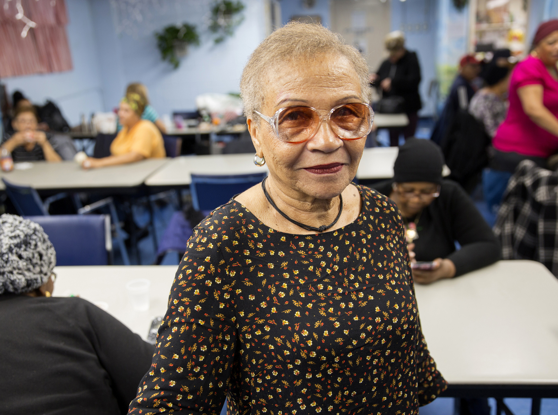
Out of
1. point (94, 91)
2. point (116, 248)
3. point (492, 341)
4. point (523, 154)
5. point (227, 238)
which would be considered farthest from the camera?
point (94, 91)

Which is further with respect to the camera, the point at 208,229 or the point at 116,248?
the point at 116,248

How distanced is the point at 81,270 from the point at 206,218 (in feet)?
4.23

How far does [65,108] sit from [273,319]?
722 centimetres

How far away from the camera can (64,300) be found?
104 centimetres

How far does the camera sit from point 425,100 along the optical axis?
968 centimetres

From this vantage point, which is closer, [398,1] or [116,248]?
[116,248]

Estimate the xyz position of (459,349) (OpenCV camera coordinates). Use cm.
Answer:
(54, 42, 123)

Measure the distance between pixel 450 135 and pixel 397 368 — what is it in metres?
3.44

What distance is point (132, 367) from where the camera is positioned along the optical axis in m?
1.05

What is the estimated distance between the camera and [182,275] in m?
0.73

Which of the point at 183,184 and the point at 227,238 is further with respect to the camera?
the point at 183,184

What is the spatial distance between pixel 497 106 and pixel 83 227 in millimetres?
3667

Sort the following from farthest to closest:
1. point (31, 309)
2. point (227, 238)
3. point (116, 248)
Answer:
point (116, 248)
point (31, 309)
point (227, 238)

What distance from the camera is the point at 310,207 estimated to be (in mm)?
844

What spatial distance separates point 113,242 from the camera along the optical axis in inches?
160

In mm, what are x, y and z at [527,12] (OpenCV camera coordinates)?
(3999, -3137, 6691)

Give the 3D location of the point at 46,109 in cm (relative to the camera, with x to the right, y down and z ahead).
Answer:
(-318, -135, 570)

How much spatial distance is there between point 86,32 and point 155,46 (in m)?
1.20

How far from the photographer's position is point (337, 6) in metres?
9.36

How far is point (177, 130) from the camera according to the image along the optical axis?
223 inches

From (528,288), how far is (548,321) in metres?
0.21

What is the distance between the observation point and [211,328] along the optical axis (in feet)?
2.37
